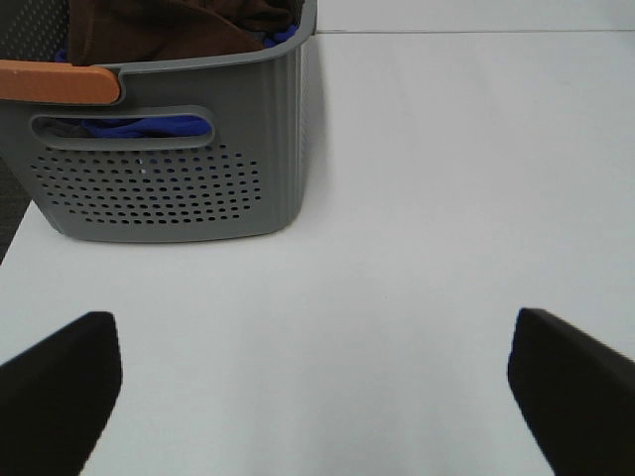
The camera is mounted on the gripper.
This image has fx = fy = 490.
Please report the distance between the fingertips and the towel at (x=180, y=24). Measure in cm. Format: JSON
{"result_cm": 42.1}
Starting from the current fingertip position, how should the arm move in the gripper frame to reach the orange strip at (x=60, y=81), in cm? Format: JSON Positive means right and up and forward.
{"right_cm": -14.7, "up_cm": 4.4, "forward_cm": 19.9}
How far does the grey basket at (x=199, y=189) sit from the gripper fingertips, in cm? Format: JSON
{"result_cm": 28.4}
